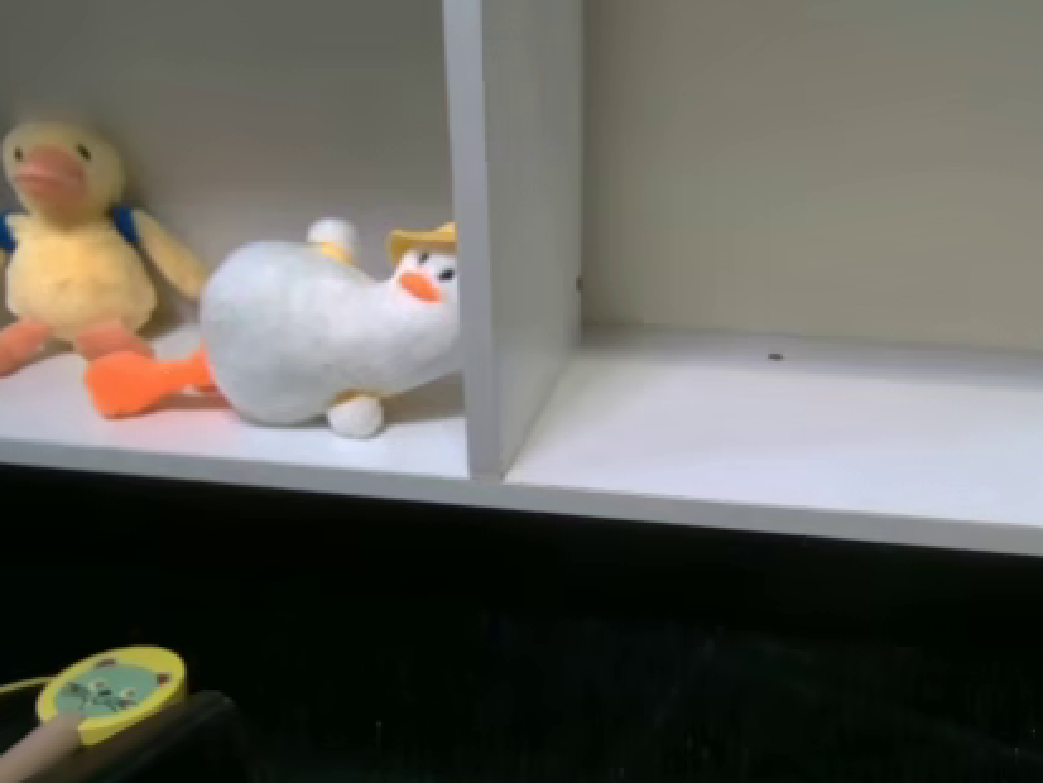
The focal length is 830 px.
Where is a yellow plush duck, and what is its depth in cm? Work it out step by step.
Pixel: (79, 291)
Opposite edges: (60, 125), (75, 349)
Size in pixels = √((75 - 60)² + (349 - 125)²) = 225 px
True size ≈ 10.8 cm
Depth = focal length · true size / size in pixels = 830 · 10.8 / 225 = 39.8 cm
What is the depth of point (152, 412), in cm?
36.4
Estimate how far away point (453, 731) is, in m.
0.323
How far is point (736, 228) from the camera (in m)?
0.466
